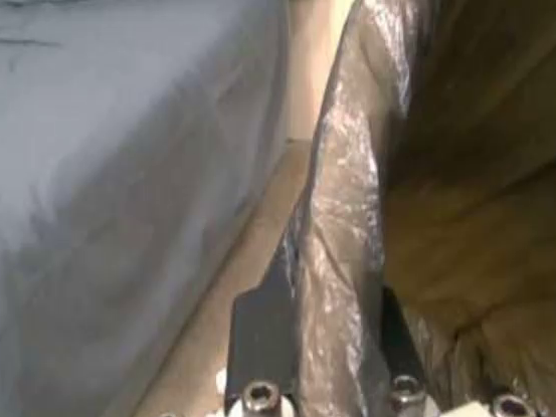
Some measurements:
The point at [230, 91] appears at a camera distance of 70cm.
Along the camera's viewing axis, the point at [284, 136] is 97cm out.
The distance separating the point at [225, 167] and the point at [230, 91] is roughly 8cm.
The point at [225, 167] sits 69cm from the camera.
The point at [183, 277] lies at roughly 61cm from the camera.
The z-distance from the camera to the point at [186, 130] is 60cm.
